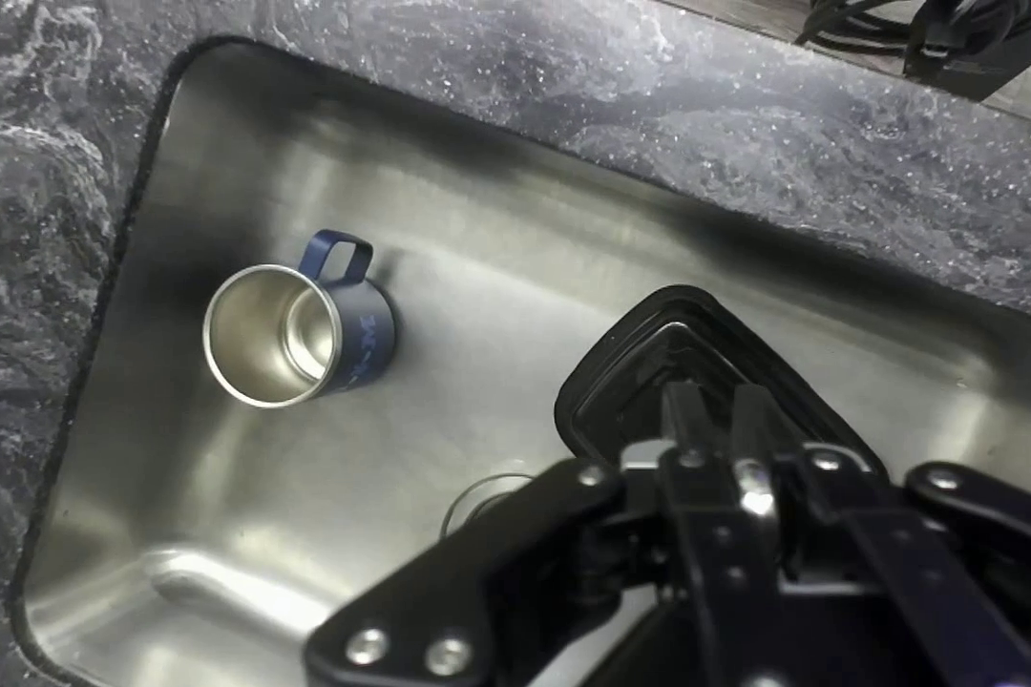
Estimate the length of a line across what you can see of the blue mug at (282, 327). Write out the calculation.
Physical span ≈ 12.5 cm
Endpoints: (205, 353), (383, 294)
Apparent span = √((383 - 205)² + (353 - 294)²) = 188 px
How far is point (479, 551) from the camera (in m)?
0.099
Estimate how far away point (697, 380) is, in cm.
48.1
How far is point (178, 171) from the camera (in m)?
0.444
